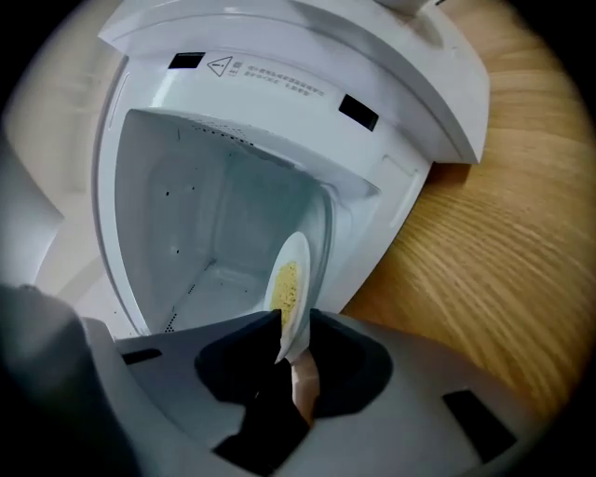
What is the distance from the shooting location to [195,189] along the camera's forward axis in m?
0.199

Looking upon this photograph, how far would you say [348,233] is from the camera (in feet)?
0.339

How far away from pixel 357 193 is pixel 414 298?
0.087m

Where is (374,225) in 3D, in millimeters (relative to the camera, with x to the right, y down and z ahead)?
(51, -11, 86)

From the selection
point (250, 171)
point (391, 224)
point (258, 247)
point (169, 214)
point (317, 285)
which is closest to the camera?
point (391, 224)

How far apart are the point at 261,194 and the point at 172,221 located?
19.3 centimetres

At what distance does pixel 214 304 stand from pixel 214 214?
0.201 metres

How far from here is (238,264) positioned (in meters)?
0.376

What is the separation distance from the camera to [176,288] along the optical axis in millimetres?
209

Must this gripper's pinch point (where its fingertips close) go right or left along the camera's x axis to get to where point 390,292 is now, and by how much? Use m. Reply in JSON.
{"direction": "right", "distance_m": 0.085}

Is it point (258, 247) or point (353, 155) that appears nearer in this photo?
point (353, 155)

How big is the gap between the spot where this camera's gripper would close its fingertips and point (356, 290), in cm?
5.7

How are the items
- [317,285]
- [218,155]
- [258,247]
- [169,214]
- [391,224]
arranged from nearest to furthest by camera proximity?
[391,224] → [317,285] → [169,214] → [218,155] → [258,247]

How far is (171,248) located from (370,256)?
0.933 feet

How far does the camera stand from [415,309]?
0.075m

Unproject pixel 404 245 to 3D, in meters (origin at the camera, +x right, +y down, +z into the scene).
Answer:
(0.092, 0.003, 0.104)

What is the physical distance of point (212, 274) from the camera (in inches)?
12.71

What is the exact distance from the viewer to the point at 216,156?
204 millimetres

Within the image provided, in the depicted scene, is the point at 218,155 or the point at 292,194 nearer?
the point at 218,155

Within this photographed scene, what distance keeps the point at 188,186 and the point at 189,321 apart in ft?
0.759

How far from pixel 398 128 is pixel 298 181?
0.263 meters

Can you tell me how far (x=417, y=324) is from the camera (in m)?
0.069

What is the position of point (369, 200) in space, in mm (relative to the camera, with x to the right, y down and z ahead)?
(48, -27, 85)

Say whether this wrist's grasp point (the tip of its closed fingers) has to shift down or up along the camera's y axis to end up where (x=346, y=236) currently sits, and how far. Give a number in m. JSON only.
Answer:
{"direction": "up", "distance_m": 0.058}

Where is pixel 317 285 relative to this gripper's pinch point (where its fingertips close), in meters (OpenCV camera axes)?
(0.025, -0.014, 0.017)

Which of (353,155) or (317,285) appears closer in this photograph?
(353,155)

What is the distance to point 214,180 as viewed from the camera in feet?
0.793
